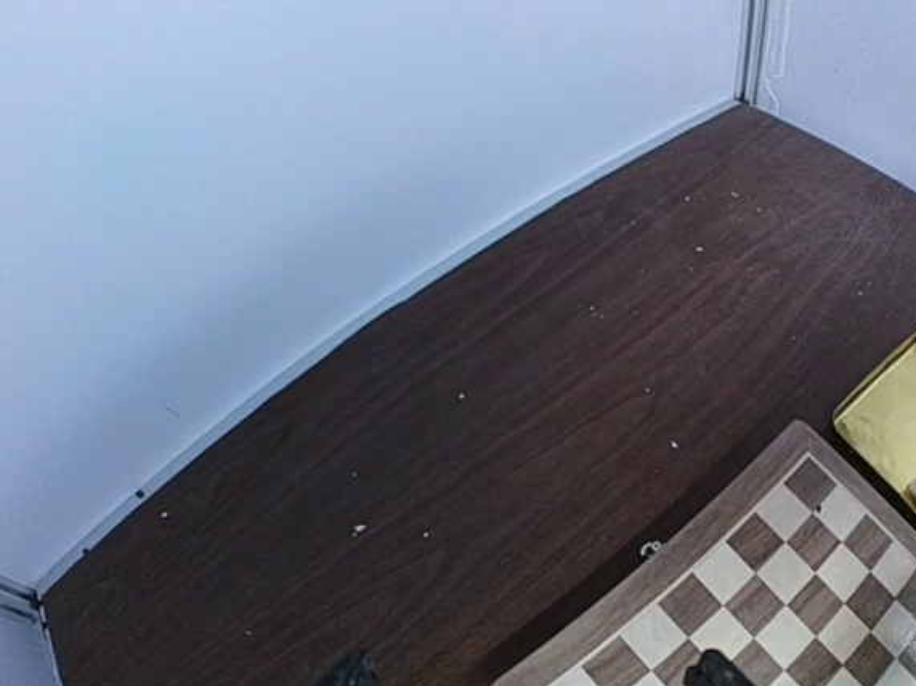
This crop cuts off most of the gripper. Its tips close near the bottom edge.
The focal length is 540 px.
measured fingertip distance to the board at column 799, row 577 (inches): 11
lateral correction for the gold tray at column 907, row 417: right
